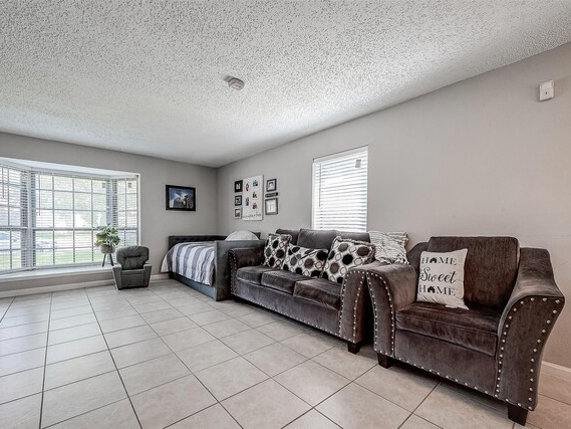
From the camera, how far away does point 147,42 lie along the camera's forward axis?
6.24 feet

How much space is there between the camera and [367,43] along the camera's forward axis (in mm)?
1956

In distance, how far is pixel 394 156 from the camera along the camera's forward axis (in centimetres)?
295

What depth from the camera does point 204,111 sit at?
3091 millimetres

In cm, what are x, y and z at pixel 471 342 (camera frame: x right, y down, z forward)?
(112, 77, 161)

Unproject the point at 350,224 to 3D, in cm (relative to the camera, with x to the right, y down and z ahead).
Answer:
(85, 13, 344)

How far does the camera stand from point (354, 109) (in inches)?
121

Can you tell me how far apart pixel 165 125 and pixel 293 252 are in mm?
2433

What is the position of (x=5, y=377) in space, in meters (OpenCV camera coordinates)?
(-1.96, 1.14, 1.78)

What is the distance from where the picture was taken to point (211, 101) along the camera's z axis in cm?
287

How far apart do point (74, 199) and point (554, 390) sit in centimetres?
658

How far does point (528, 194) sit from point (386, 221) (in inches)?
47.0

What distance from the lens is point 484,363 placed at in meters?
1.57

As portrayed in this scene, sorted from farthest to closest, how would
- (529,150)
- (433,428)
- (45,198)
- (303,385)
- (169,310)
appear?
(45,198), (169,310), (529,150), (303,385), (433,428)

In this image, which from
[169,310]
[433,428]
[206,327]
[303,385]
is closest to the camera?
[433,428]

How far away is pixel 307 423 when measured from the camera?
4.67 feet

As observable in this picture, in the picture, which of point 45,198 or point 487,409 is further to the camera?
point 45,198

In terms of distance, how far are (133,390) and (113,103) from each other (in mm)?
2810

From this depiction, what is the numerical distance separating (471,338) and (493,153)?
1.59 metres

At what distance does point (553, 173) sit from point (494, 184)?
13.9 inches

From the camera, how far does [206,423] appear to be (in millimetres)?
1403

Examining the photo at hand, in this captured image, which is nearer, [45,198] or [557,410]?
[557,410]

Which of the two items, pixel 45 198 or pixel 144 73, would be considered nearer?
pixel 144 73
